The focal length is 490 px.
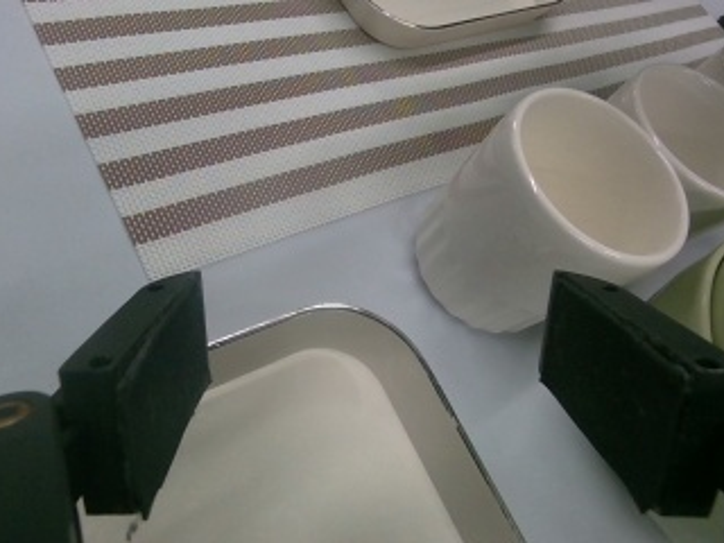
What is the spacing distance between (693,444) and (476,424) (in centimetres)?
10.8

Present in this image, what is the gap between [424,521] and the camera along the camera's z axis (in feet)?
0.490

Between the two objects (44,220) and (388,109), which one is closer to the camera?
(44,220)

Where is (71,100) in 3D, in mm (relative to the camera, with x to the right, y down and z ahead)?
(-105, -62, 169)

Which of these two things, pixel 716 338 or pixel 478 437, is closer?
pixel 716 338

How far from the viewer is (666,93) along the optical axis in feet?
0.647

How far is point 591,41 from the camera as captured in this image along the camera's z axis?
316 millimetres

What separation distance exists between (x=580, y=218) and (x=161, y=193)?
5.94 inches

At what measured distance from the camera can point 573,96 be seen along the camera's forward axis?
0.159m

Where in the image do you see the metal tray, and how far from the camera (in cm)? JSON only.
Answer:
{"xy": [333, 453], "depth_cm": 15.0}

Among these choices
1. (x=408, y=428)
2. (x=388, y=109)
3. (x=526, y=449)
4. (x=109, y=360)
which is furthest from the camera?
(x=388, y=109)

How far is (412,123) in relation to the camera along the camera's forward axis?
0.745 ft

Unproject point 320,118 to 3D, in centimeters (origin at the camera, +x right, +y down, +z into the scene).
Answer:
(-1.8, -6.5, 20.8)

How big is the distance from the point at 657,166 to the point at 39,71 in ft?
0.705

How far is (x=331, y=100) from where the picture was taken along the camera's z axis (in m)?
0.215

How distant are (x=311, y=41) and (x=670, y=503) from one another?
8.58 inches

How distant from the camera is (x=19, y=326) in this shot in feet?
0.438

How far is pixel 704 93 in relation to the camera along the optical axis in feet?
0.650
